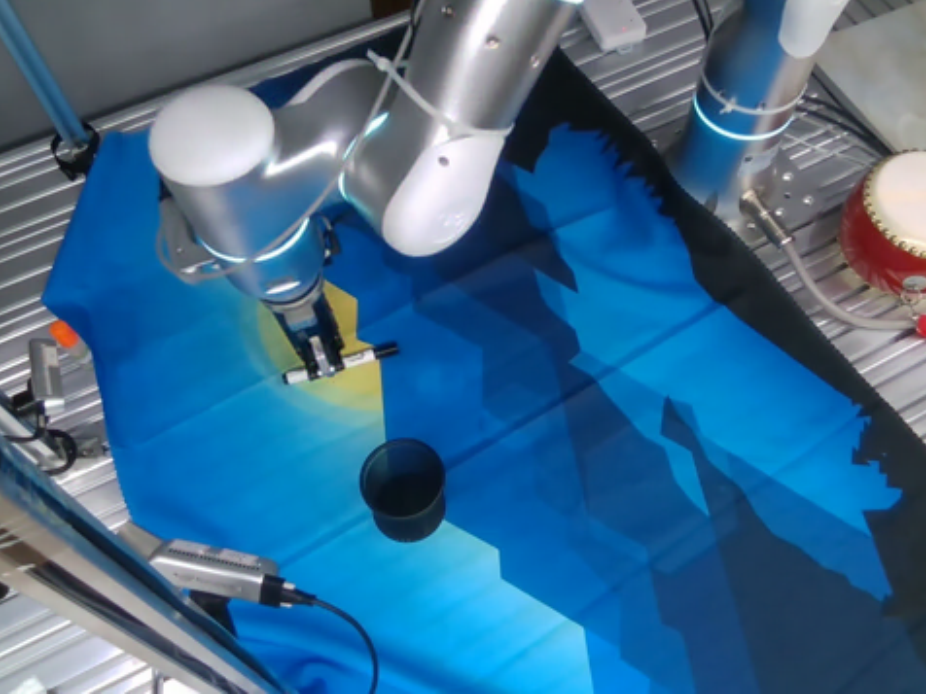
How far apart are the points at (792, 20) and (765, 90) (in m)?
0.111
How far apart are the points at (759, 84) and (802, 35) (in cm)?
8.1
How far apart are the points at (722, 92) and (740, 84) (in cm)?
2.8
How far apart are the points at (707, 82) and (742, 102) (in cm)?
5.3
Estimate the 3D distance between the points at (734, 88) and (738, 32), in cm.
6.8
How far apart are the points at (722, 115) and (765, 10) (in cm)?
16.0
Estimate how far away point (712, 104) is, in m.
1.067
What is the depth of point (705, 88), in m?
1.070
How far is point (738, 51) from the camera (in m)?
0.990
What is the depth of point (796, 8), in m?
0.892
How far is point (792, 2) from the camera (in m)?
0.889
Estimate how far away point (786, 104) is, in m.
1.041
